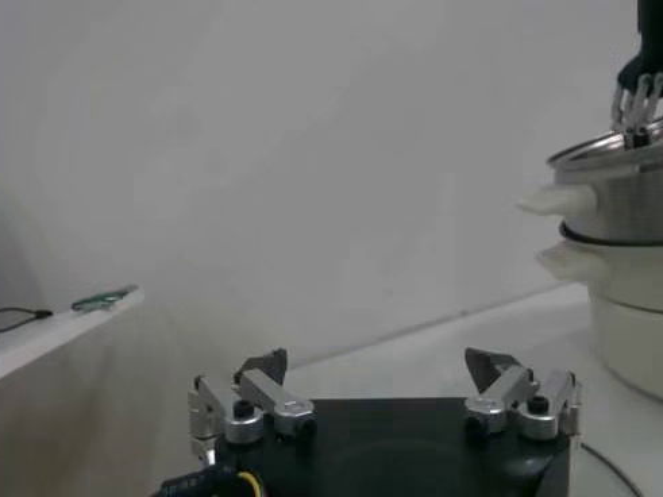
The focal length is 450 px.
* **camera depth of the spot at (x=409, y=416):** 0.162m.
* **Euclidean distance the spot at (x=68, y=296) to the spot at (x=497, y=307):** 0.697m.
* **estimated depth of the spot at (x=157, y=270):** 0.728m.
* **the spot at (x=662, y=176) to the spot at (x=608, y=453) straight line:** 0.212m.
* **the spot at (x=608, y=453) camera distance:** 0.328m.
